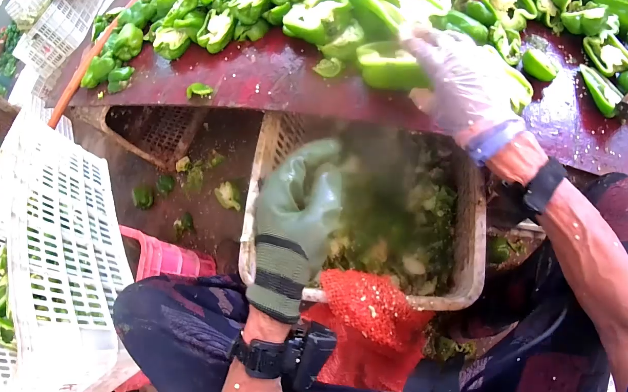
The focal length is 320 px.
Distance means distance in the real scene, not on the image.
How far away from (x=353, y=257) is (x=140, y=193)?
0.754 meters

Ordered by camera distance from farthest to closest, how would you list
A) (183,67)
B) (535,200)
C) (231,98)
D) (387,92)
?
(183,67) → (231,98) → (387,92) → (535,200)

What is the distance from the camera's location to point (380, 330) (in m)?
0.369

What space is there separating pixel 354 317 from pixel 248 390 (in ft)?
0.577

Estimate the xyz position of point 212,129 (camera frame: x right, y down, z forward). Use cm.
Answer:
(-33.0, -21.2, 95.7)

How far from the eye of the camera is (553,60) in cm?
34.5

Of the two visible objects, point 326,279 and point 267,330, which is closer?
point 267,330

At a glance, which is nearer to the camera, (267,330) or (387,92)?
(267,330)

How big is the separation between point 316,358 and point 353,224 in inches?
14.37

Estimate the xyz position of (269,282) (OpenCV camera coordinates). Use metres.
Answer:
(-0.038, 0.069, 0.247)

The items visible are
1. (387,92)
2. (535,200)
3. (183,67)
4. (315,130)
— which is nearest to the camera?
(535,200)

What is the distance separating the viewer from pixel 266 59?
49.2 cm

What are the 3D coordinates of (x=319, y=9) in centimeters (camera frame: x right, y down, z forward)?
(-0.3, -26.5, 39.4)

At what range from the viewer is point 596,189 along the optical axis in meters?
0.249

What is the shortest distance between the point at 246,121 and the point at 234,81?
1.518 ft

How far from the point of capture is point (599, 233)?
19.0 cm

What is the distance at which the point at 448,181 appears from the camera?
1.953ft

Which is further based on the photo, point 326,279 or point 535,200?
point 326,279

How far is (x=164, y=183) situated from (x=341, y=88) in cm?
73.5

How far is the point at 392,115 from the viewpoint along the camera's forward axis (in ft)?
1.315

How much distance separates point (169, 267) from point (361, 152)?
48.6 centimetres

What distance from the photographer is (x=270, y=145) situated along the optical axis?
53.7 cm

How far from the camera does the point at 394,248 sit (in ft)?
1.884
